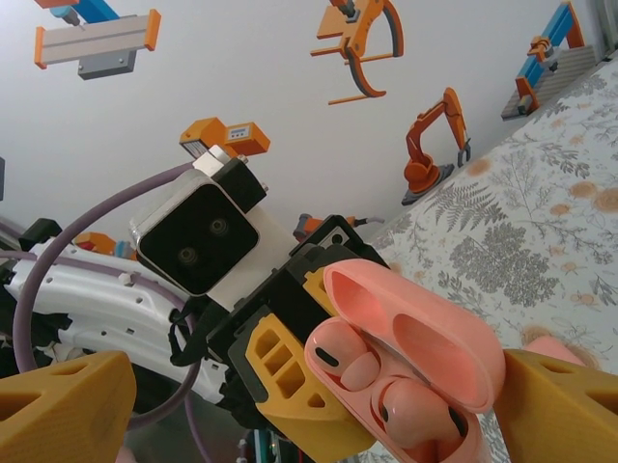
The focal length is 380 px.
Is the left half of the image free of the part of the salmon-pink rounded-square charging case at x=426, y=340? yes
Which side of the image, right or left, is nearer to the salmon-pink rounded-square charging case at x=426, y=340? right
